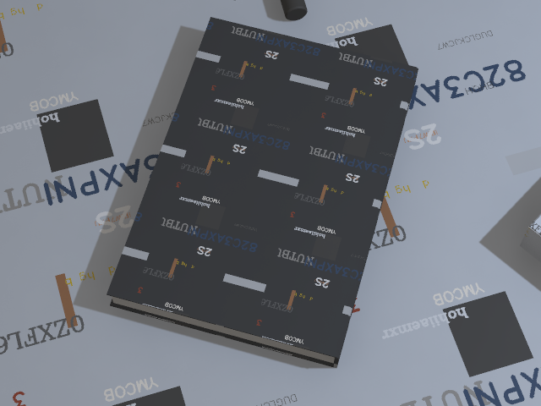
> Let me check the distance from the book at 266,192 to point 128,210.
84 mm
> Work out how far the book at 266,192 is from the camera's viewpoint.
707 mm
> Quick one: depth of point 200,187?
708 mm
